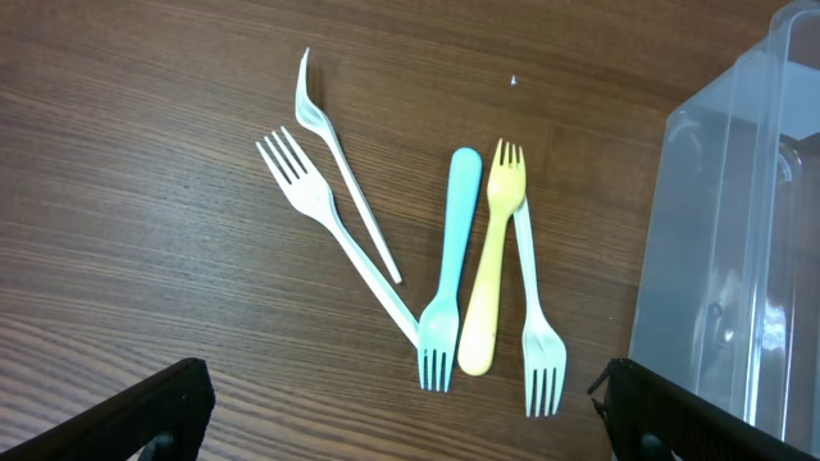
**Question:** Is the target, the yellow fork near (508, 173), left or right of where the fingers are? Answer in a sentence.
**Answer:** To bring the tool in line with the yellow fork near (508, 173), nudge it right.

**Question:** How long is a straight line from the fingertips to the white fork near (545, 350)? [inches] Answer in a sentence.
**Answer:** Right now, the white fork near (545, 350) is 7.5 inches from the gripper tips.

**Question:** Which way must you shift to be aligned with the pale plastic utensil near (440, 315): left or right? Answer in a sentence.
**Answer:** To bring the tool in line with the pale plastic utensil near (440, 315), nudge it right.

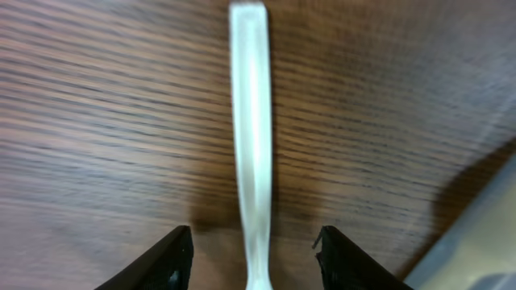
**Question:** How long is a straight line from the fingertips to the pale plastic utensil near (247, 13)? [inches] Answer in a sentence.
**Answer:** Right now, the pale plastic utensil near (247, 13) is 2.9 inches from the gripper tips.

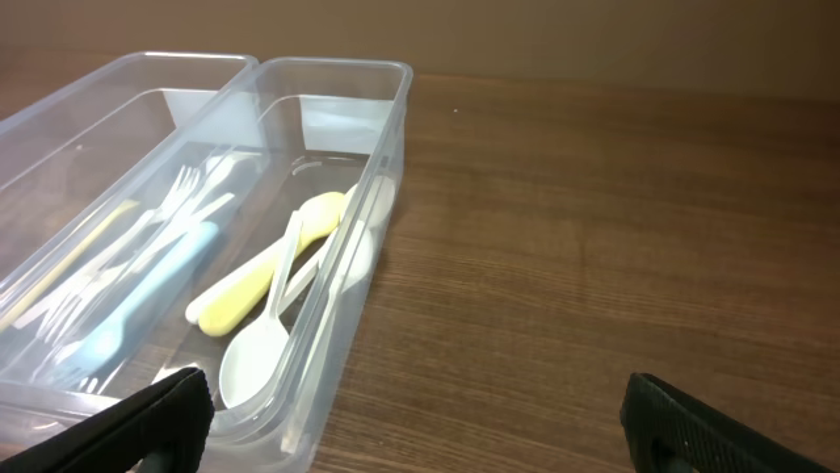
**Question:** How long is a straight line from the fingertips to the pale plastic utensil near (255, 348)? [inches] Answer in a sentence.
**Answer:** Right now, the pale plastic utensil near (255, 348) is 7.4 inches from the gripper tips.

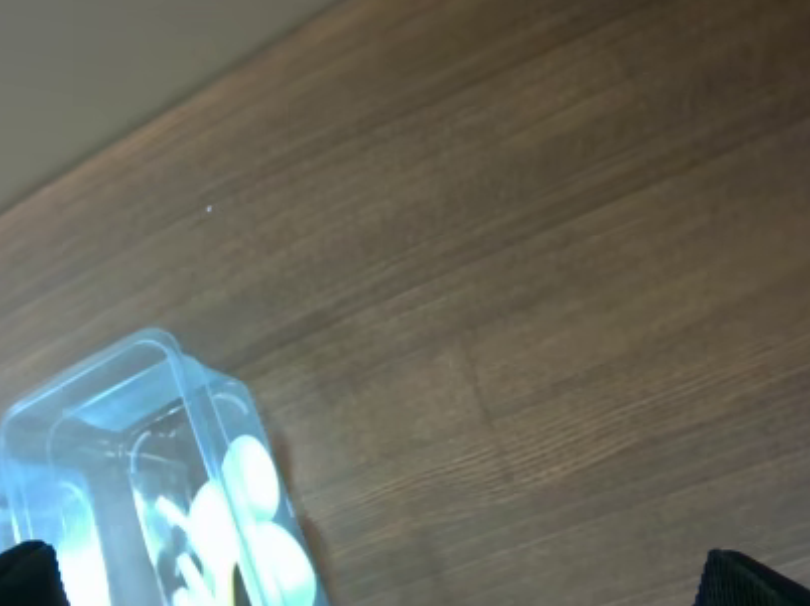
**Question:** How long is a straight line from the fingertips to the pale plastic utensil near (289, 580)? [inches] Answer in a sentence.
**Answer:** Right now, the pale plastic utensil near (289, 580) is 13.3 inches from the gripper tips.

